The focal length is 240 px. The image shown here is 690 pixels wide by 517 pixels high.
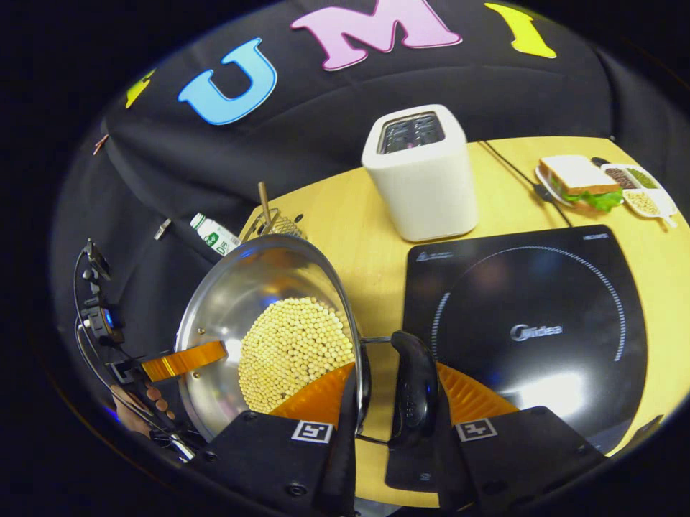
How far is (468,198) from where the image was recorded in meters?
0.254

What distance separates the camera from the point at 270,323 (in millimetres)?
247

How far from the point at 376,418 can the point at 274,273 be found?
22.1 cm

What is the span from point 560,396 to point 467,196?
0.916 ft

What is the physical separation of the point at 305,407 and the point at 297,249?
14.3 centimetres

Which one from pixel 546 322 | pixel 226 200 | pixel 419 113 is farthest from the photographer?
pixel 226 200

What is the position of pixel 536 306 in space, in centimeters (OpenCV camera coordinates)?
(18.1, 5.3, 16.2)

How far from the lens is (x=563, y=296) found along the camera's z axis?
148 mm

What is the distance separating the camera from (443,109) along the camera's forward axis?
273 mm

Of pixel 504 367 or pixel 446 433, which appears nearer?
pixel 446 433

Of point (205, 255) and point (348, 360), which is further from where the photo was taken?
point (205, 255)

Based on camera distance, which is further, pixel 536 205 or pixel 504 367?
pixel 536 205

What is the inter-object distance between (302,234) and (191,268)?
2.860 feet

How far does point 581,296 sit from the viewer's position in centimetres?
13.3

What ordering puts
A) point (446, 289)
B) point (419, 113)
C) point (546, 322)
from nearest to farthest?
point (546, 322) → point (446, 289) → point (419, 113)

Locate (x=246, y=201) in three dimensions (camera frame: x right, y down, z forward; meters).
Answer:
(-0.381, -0.242, 0.805)

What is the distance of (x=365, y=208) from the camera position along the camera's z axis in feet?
1.514

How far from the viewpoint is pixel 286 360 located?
0.211m

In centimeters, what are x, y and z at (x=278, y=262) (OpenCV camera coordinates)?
(-6.9, 0.4, 23.2)

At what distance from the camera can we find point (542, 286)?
0.552 ft

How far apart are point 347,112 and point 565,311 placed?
0.668m

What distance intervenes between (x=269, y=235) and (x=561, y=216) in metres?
0.391

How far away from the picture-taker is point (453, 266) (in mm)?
244
